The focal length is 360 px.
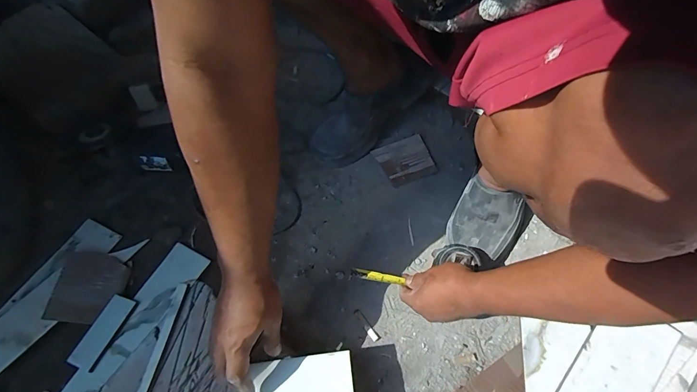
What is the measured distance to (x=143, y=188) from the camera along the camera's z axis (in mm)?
737

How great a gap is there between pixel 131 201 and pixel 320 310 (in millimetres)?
448

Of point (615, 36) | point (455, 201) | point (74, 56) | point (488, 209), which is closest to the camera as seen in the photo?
point (615, 36)

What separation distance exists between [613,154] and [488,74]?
0.333ft

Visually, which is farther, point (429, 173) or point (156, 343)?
point (429, 173)

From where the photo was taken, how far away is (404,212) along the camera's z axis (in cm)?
63.2

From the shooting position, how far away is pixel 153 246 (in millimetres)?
668

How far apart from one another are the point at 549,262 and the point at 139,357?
53.6 centimetres

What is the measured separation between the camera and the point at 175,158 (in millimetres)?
710

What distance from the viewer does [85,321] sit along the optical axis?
0.598 m

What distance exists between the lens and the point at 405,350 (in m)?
0.544

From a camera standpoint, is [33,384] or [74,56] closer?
[33,384]

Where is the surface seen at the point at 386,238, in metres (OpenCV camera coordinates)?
(0.070, 0.076, 0.619)

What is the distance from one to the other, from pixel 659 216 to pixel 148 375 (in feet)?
1.886

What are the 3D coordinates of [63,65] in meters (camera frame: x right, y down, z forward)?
(-0.578, -0.264, 0.770)

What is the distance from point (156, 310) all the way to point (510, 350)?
569 millimetres

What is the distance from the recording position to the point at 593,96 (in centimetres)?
14.2

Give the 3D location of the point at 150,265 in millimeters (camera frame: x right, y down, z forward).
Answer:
(-347, 124, 647)

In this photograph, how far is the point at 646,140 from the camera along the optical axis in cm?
13.3

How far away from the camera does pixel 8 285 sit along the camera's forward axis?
2.103 ft

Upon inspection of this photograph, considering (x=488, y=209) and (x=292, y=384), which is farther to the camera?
(x=488, y=209)

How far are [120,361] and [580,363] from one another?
0.681 metres

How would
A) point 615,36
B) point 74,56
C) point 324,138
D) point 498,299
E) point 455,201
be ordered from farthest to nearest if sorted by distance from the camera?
1. point 74,56
2. point 324,138
3. point 455,201
4. point 498,299
5. point 615,36
